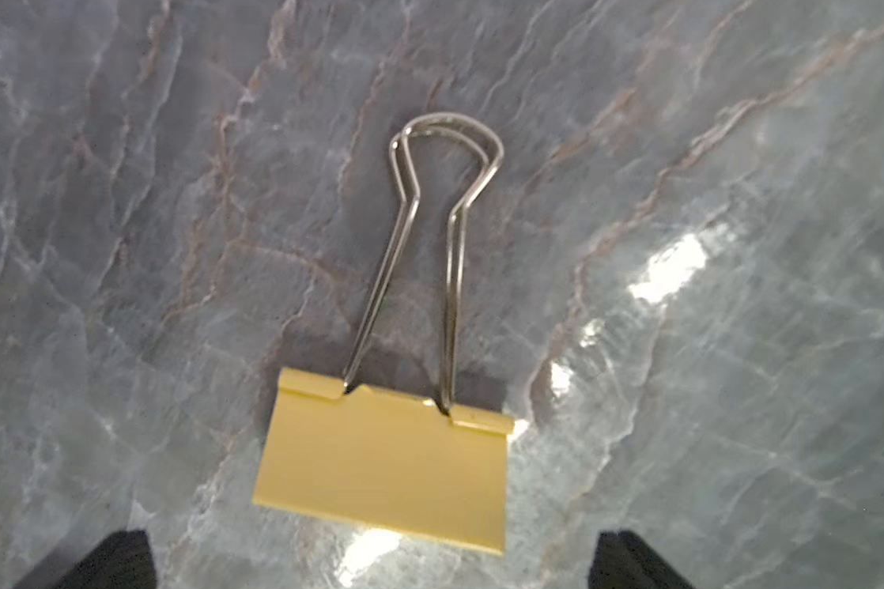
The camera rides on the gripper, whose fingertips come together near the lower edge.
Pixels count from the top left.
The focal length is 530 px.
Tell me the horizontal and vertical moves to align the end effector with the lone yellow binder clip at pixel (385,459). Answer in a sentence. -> For a straight-on approach to the lone yellow binder clip at pixel (385,459), shift the end effector 0.3 centimetres to the right and 0.6 centimetres up.
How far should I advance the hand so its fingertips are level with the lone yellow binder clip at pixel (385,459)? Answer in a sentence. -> The axial distance from the jaws to the lone yellow binder clip at pixel (385,459) is 1.8 centimetres.
